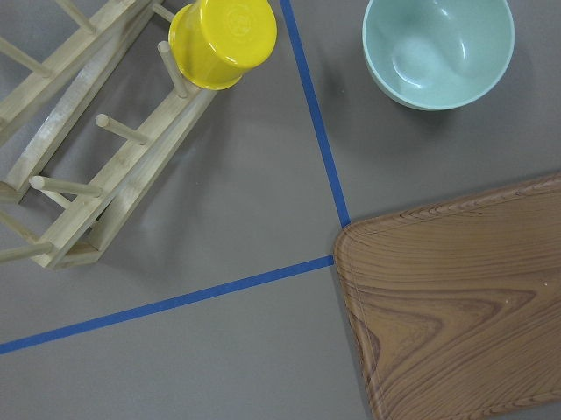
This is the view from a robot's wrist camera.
- What's the distance to the spot at (557, 38) from the camera position?
- Close to 41.3 cm.
- What's the distance to the spot at (344, 206) from the camera position?
- Close to 41.6 cm.
- What's the distance to the spot at (102, 108) from the camera position?
- Close to 42.4 cm.
- What's the distance to the spot at (509, 212) from the camera position?
- Close to 40.1 cm.
- What's the distance to the spot at (50, 401) from the camera position?
- Close to 41.6 cm.
